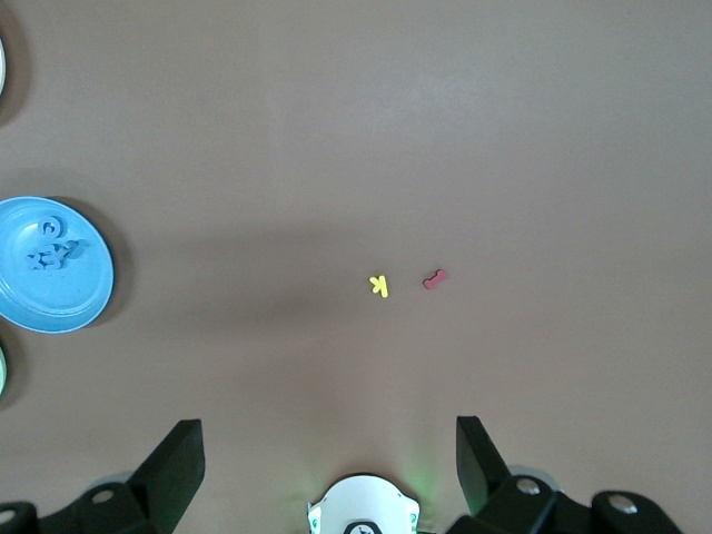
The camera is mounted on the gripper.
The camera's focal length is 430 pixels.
1. In this picture, how far from the camera is pixel (206, 243)? (Unit: centimetres)
About 61.9 centimetres
2. In the actual world, pixel (290, 297) is how far from pixel (18, 303)? (Unit: centimetres)
About 39.6 centimetres
3. I need the actual distance from pixel (206, 243) to pixel (345, 39), not the on-screen one. (Unit: centimetres)
About 33.5 centimetres
4. From where this photo was taken, how far away is pixel (18, 303)? (Unit: centimetres)
About 62.2 centimetres
5. From where the camera sits, does pixel (345, 39) lie nearer than pixel (290, 297)?
Yes
